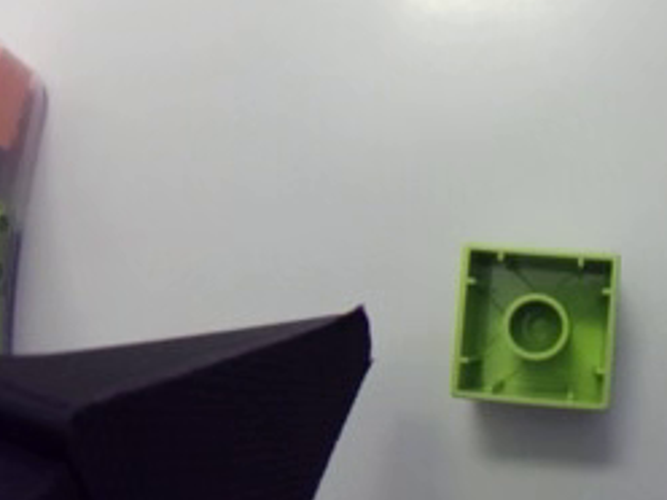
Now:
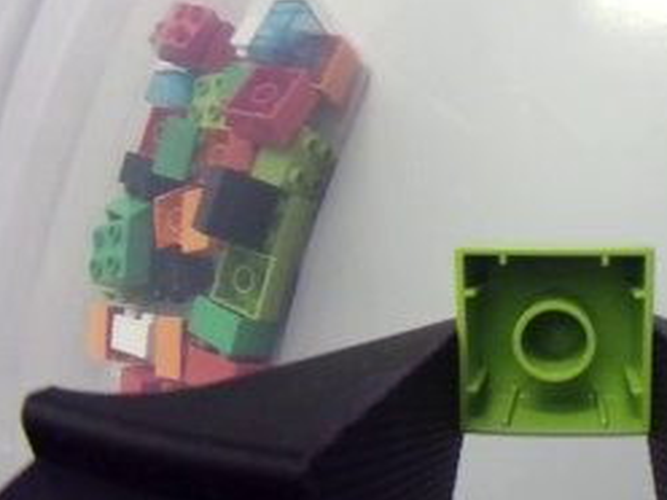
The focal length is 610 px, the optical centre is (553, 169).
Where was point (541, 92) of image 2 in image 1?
[259, 63]
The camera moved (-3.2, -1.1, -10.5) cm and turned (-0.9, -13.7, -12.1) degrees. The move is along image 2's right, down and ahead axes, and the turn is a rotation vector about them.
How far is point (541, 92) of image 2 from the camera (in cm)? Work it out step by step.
In image 1: (259, 63)
Lens distortion: too large to triangulate
Depth ≈ 28.2 cm
